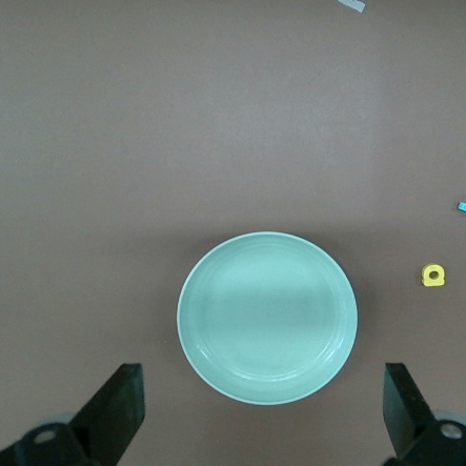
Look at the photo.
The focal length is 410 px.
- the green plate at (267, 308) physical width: 0.196 meters
